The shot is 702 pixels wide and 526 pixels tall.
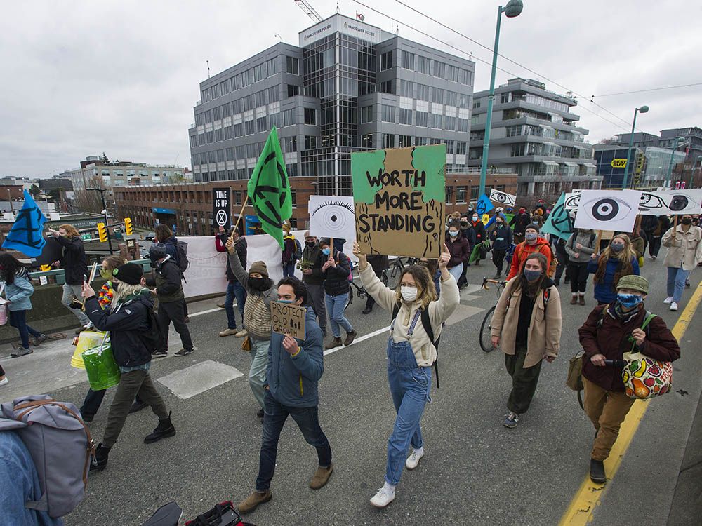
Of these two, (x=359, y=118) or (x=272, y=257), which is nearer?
(x=272, y=257)

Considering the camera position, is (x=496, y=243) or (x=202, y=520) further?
(x=496, y=243)

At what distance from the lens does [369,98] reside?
4828 centimetres

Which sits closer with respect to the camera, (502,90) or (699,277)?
(699,277)

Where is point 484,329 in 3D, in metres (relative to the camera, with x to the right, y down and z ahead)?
(2.21, 1.10, 5.98)

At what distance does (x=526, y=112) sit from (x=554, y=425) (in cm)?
7954

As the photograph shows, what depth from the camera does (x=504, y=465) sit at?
11.3ft

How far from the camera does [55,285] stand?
23.7ft

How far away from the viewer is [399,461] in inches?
117

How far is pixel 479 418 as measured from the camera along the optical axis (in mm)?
4168

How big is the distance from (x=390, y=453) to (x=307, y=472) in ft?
3.06

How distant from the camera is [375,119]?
4788 cm

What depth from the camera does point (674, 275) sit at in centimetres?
803

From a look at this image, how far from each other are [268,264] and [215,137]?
63448mm

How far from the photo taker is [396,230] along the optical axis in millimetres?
3475

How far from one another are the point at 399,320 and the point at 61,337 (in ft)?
22.6

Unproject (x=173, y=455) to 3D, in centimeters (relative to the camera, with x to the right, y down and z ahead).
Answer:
(-180, 196, 366)

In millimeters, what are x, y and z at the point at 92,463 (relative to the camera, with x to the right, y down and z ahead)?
(-2489, 1936, 3467)

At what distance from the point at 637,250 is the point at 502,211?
563cm

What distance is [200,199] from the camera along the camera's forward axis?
212 feet

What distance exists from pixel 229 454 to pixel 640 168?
3349cm

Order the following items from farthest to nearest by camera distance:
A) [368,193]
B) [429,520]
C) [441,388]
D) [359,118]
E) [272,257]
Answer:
1. [359,118]
2. [272,257]
3. [441,388]
4. [368,193]
5. [429,520]

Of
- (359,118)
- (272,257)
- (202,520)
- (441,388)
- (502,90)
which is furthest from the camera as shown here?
(502,90)
